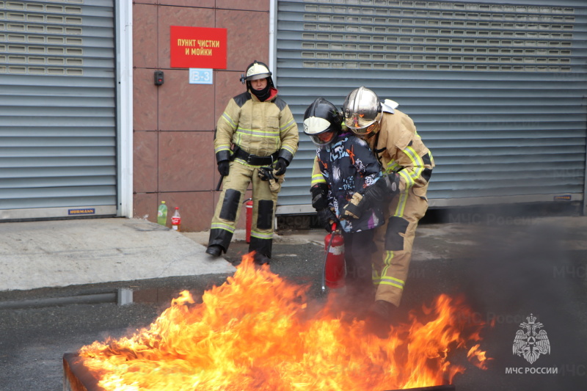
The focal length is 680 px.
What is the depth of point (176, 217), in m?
8.484
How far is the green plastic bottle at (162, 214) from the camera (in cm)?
847.7
